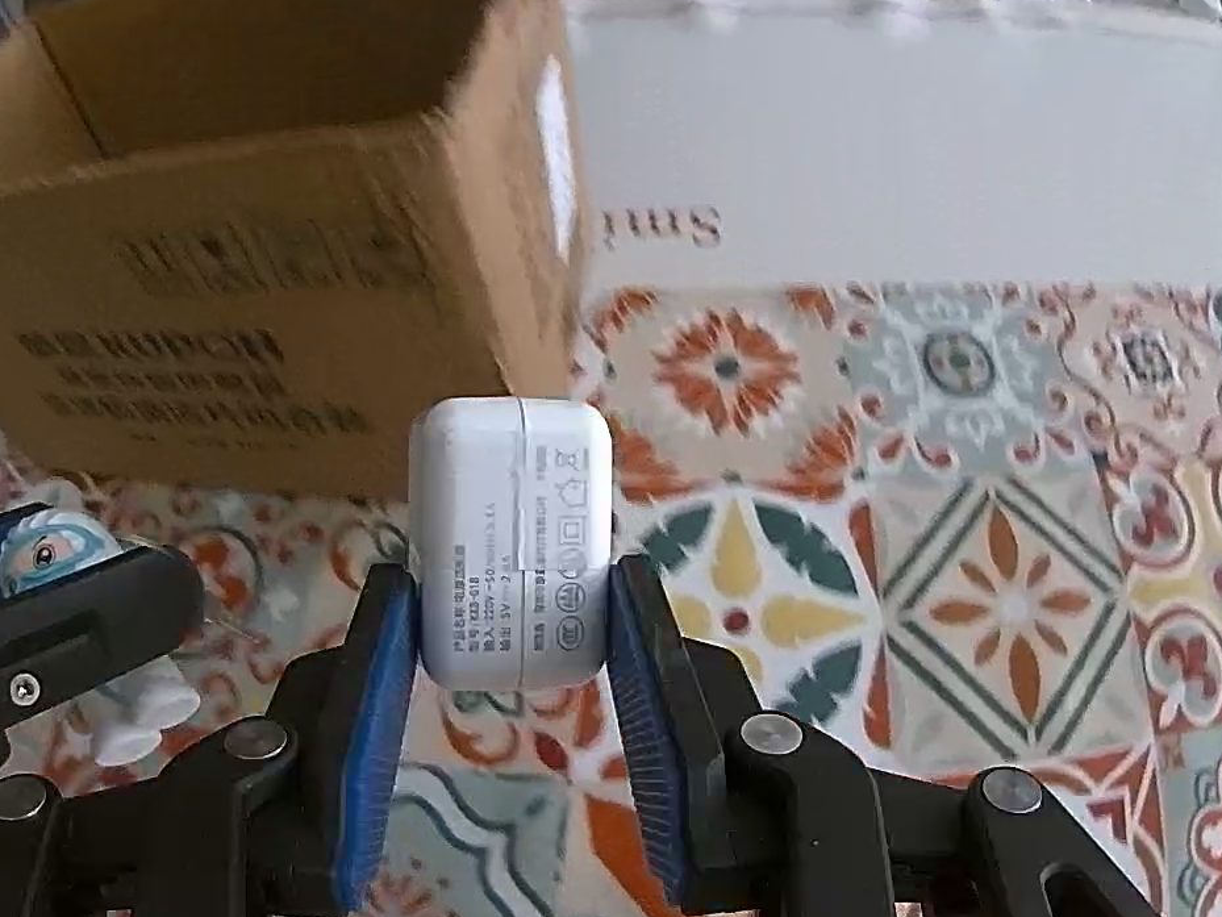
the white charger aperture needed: 2.8cm
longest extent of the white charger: 4.2cm
